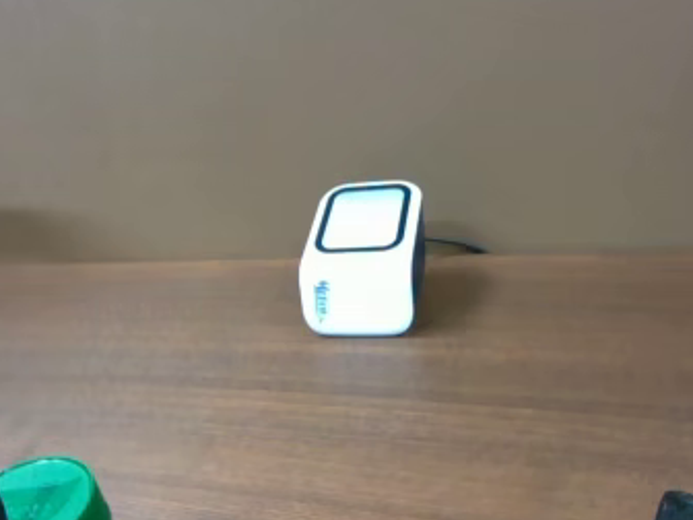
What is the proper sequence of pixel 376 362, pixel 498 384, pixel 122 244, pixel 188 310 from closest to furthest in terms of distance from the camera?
pixel 498 384
pixel 376 362
pixel 188 310
pixel 122 244

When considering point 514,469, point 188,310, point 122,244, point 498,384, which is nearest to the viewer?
point 514,469

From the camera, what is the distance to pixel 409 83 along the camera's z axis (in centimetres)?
59.1

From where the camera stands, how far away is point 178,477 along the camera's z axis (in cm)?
39.9

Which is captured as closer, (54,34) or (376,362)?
(376,362)

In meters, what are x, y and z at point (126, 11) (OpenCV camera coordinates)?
(-0.209, -0.237, 0.635)

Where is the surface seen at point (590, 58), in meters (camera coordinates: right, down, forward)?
(0.195, -0.160, 0.541)

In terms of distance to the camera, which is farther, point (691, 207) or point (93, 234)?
point (93, 234)

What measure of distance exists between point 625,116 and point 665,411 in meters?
0.265

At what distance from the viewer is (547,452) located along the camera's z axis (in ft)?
1.222

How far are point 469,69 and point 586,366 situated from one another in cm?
26.9

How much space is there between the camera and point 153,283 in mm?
689

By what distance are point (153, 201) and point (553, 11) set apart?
17.22 inches

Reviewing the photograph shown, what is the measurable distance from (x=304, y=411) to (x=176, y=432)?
8.7cm

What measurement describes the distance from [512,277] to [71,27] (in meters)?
0.489

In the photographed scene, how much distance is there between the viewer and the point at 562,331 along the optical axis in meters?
0.488

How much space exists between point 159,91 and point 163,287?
0.643ft

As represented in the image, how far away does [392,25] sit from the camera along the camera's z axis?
1.879 feet

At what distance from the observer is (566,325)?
0.496 m

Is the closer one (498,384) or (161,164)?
(498,384)

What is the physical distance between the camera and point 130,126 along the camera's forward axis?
0.690 metres

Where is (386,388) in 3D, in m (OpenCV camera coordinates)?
(0.027, 0.088, 0.453)

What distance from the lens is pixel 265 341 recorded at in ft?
1.775
